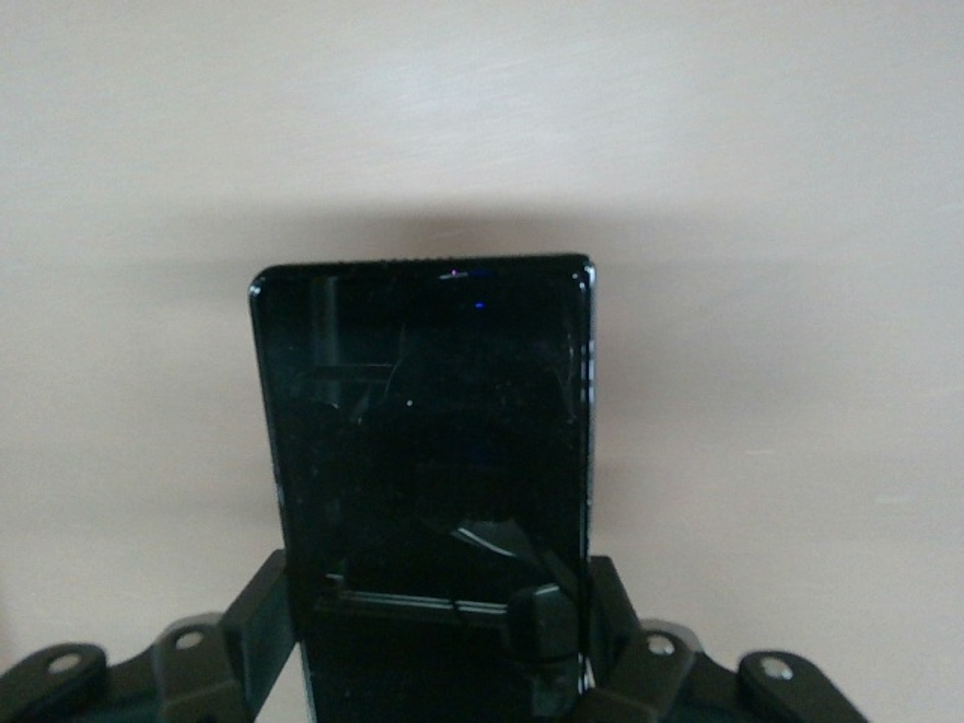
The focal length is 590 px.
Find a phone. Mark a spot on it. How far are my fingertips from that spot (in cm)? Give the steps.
Where the fingertips would meet: at (447, 576), depth: about 16.4 cm
Phone: at (427, 384), depth: about 11.8 cm
Ahead = object depth - fingertip depth = 11.8 - 16.4 = -4.6 cm
Right of the fingertips: about -0.1 cm
Down from the fingertips: about -5.6 cm
Total distance = sqrt(ahead^2 + right^2 + down^2) = sqrt((-4.6)^2 + (-0.1)^2 + (-5.6)^2) = 7.2 cm
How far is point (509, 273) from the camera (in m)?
0.111
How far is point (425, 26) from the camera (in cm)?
16.8
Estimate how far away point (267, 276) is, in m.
0.115
